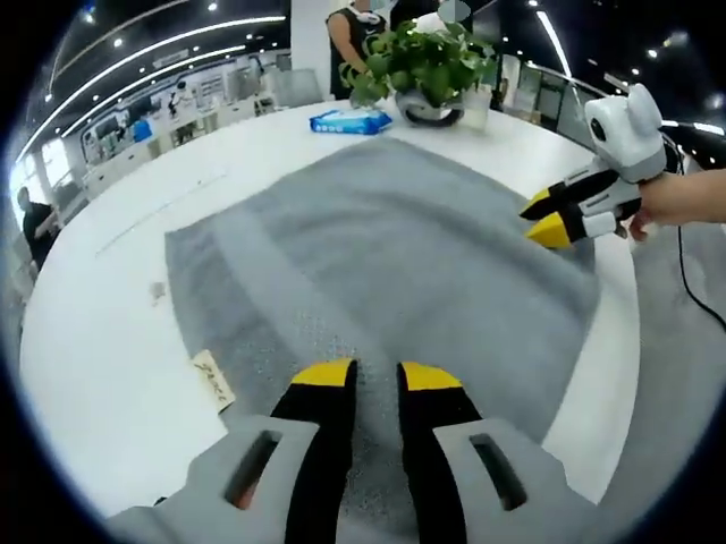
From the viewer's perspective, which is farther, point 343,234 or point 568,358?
point 343,234

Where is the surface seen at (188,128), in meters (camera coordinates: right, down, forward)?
(-3.239, -2.369, 2.789)

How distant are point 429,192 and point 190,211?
0.302 m

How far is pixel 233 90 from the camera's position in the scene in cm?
207.9

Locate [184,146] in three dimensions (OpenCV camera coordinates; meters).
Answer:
(-0.640, -0.395, 0.555)

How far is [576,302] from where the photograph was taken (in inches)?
5.57

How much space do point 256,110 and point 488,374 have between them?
2995 mm

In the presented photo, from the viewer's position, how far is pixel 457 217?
8.53 inches

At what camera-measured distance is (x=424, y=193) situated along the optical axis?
0.837ft

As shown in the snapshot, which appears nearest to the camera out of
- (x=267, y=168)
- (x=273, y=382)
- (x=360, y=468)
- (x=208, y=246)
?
(x=360, y=468)

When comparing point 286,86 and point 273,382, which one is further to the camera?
point 286,86

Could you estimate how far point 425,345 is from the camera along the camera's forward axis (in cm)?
13.2

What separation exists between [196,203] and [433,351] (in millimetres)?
329

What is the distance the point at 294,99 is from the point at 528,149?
204.2 centimetres

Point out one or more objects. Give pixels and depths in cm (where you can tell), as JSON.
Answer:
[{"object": "blue packet", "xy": [349, 121], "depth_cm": 44.1}, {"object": "grey towel", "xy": [386, 272], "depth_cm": 16.7}, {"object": "small tan tag", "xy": [212, 380], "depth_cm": 10.7}, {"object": "potted plant", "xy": [424, 68], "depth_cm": 38.6}, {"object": "round white table", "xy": [102, 329]}]

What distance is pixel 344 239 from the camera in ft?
0.637

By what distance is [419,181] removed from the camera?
276 mm

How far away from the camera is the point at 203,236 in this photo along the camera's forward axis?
20.3 cm
